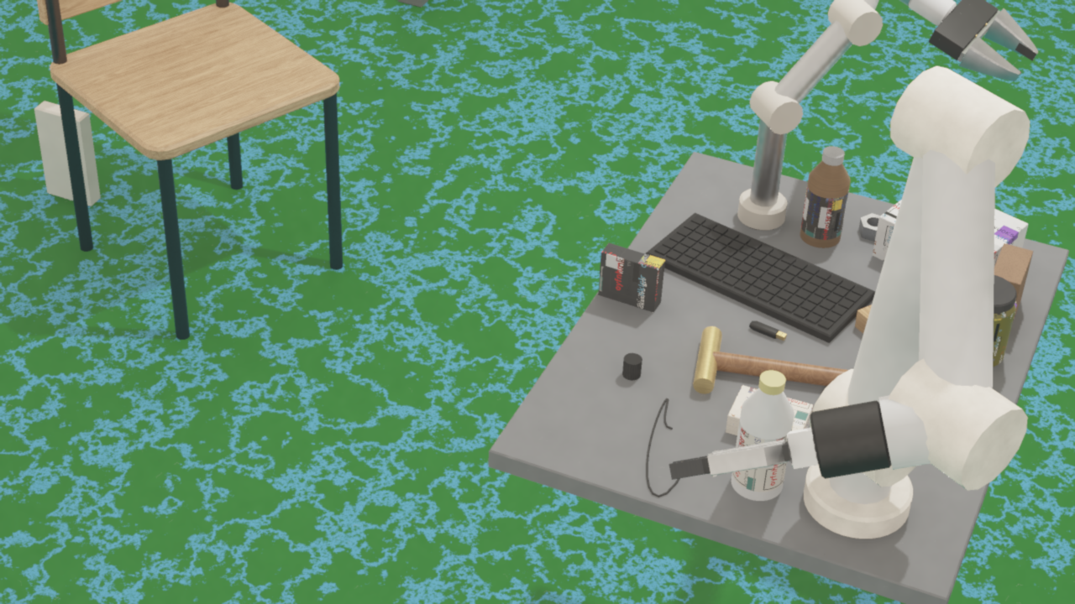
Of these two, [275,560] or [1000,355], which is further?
[275,560]

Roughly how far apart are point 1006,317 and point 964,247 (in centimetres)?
55.2

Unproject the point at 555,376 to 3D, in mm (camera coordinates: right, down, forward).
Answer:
(24, 97, 2388)

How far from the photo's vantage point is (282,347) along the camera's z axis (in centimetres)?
365.2

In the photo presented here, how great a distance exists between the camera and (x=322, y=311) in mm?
3749

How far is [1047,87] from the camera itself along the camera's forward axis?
4.57 m

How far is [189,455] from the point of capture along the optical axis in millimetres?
3395

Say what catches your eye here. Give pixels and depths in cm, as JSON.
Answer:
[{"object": "keyboard", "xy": [762, 277], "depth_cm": 254.7}]

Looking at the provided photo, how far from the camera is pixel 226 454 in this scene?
3400mm

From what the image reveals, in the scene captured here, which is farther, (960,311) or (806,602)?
(806,602)

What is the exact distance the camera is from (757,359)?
2390 millimetres

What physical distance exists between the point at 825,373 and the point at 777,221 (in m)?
0.35

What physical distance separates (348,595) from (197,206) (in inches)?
48.10

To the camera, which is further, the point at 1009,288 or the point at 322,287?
the point at 322,287

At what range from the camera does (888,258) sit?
6.596 ft

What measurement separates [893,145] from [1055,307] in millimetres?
662

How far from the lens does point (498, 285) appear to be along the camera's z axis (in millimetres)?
3840

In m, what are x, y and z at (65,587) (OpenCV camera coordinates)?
(-0.810, 0.490, 3.122)
